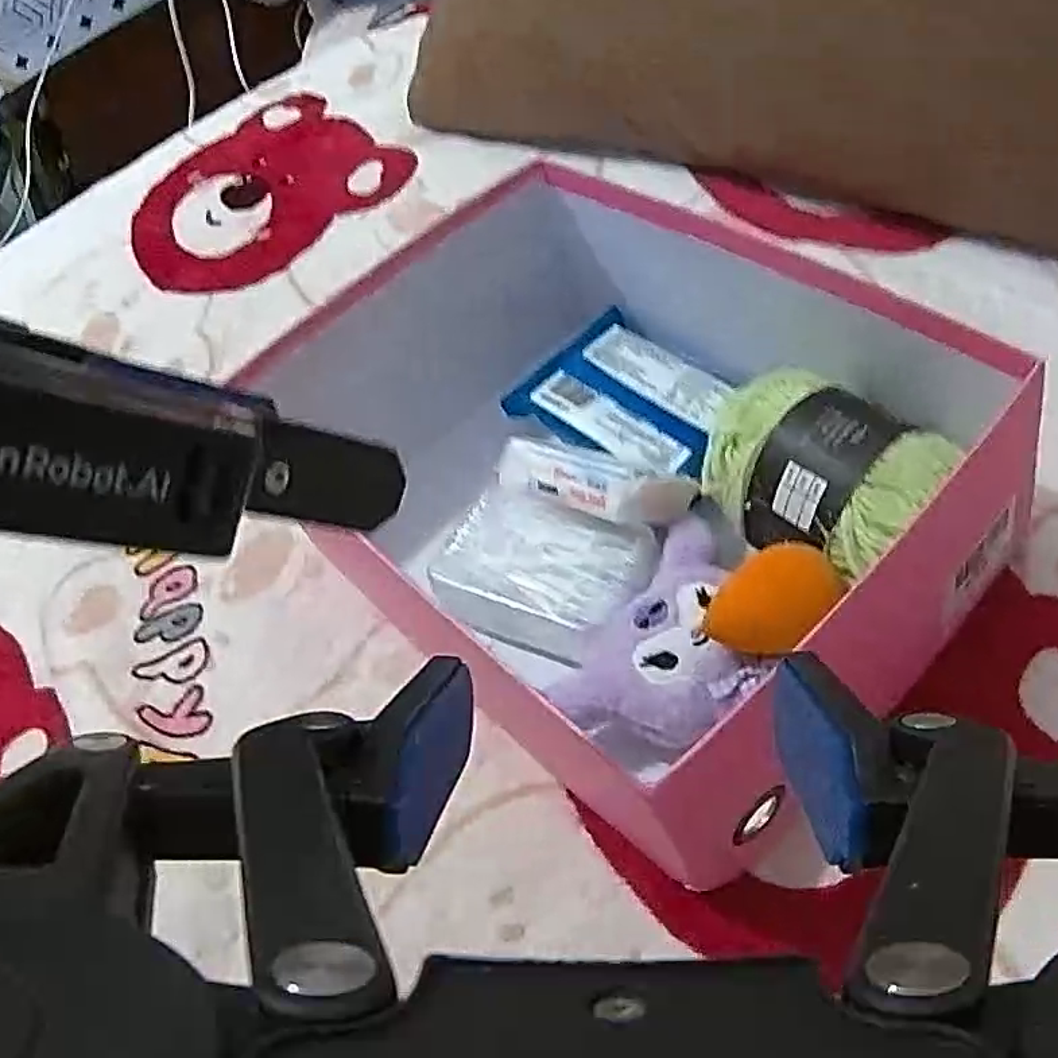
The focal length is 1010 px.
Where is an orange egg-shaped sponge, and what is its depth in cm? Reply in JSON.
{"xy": [767, 593], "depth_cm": 35.3}
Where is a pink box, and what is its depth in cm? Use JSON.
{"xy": [1008, 476], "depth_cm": 34.4}
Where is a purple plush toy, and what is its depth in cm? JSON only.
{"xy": [665, 659], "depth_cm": 36.9}
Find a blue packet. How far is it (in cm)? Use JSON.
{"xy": [611, 396], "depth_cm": 49.0}
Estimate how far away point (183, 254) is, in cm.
68.8
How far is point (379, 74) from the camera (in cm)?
81.7
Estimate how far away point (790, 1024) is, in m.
0.05
